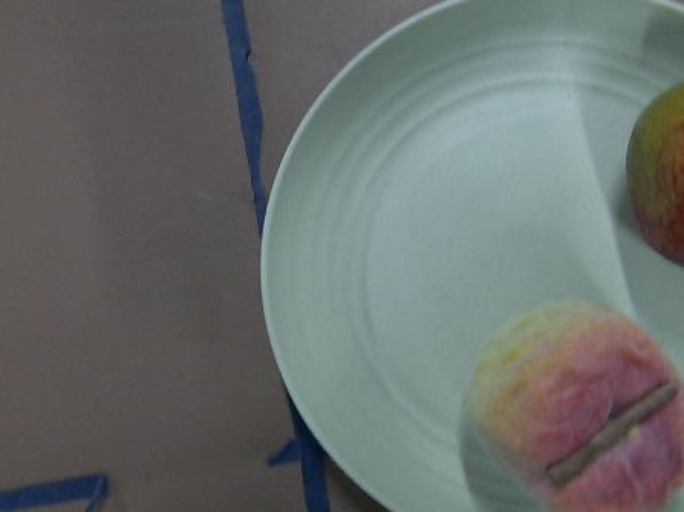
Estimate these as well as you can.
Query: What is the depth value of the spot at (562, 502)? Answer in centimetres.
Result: 22.5
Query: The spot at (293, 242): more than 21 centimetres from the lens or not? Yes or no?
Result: yes
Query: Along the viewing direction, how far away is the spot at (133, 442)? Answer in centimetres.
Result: 31.2
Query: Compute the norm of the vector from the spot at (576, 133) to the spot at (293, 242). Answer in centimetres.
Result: 12.7
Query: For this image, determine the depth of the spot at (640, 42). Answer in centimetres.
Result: 28.5
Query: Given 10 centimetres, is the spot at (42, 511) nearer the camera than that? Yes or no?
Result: no
